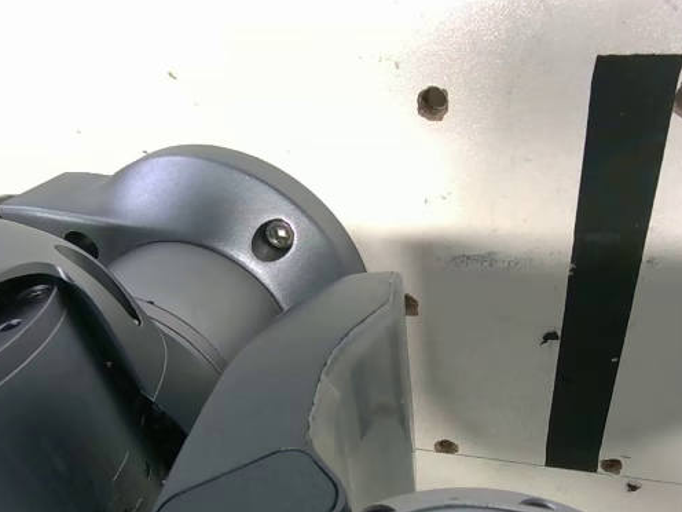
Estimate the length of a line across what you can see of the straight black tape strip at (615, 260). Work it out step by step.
Real span ~ 2.0 cm
Opposite edges: (572, 251), (639, 266)
Apparent span = sqrt((639 - 572)**2 + (266 - 251)**2) = 69 px
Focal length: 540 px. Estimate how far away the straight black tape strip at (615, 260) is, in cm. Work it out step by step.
Distance = focal length * real span / apparent span = 540 * 2.0 / 69 = 15.7 cm
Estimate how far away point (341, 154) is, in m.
0.160
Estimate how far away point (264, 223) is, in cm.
16.2
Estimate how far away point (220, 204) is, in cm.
16.1
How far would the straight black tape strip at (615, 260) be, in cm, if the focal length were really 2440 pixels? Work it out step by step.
Distance = focal length * real span / apparent span = 2440 * 2.0 / 69 = 70.7 cm
